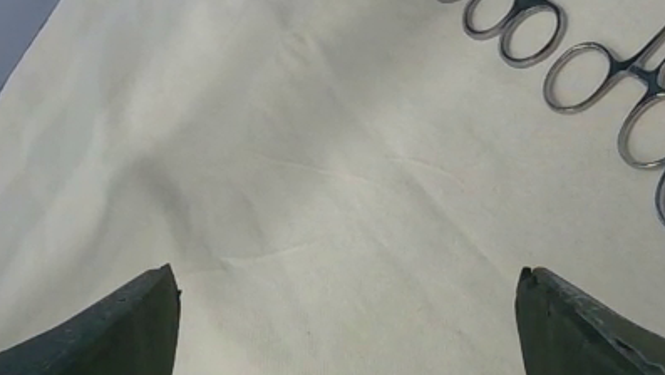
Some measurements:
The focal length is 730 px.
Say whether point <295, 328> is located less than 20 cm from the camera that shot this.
No
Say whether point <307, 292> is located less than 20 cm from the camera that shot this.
No
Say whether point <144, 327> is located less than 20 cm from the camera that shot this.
Yes
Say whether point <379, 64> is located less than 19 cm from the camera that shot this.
No
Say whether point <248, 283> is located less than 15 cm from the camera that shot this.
No
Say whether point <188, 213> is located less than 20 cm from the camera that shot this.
No
